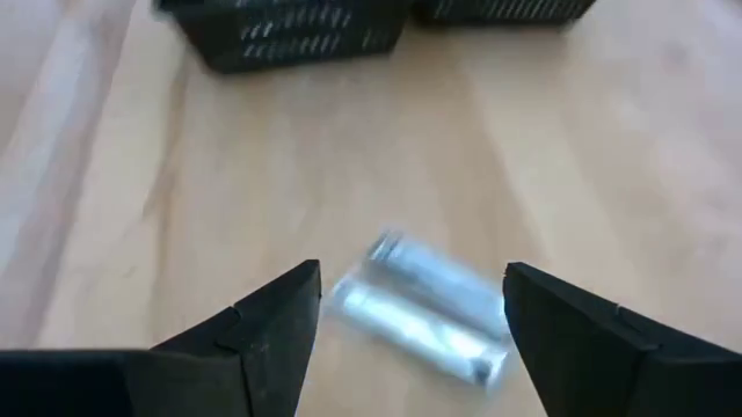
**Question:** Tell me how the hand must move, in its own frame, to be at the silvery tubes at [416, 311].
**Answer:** right by 0.9 centimetres, down by 4.8 centimetres, forward by 4.8 centimetres

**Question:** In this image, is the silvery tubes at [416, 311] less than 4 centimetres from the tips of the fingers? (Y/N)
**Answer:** N

